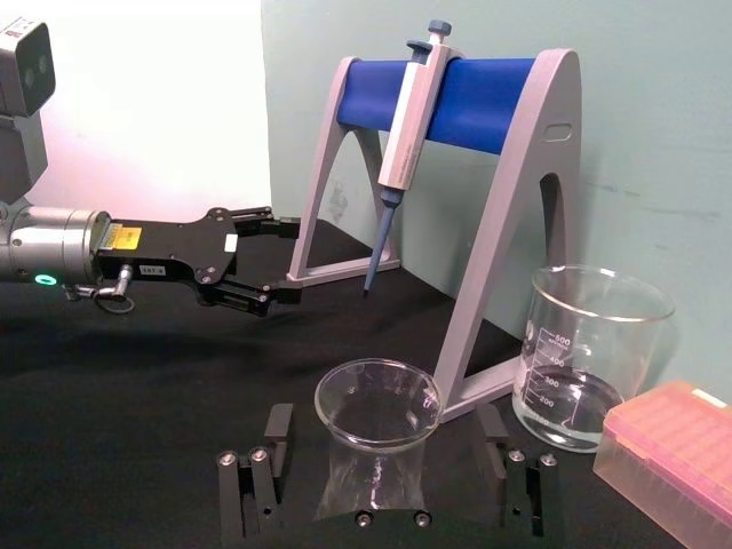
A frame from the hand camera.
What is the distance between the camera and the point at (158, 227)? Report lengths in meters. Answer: 0.349
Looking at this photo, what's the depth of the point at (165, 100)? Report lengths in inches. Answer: 36.2
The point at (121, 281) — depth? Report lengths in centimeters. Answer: 31.6
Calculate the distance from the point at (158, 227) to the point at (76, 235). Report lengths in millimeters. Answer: 56
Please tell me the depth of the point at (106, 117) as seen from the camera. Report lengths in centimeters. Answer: 88.8
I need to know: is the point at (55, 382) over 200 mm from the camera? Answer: Yes
